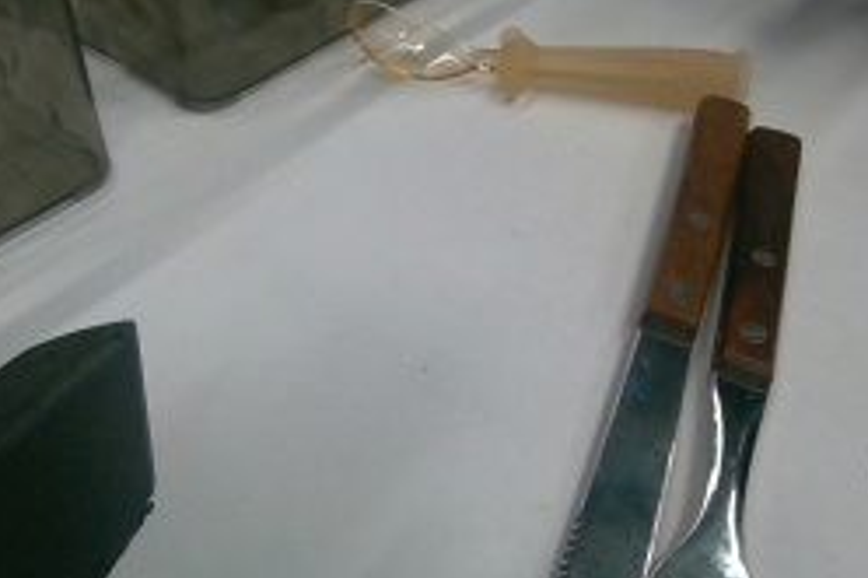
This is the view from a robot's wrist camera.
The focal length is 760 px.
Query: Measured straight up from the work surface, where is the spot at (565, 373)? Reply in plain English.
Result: Relative to the work surface, the height of the spot at (565, 373) is 0 millimeters.
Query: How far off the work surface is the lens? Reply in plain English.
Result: The camera is 137 millimeters above the work surface.
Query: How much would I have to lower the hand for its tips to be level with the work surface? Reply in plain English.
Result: To bring its tips level with the work surface, the hand must descend 49 millimeters.
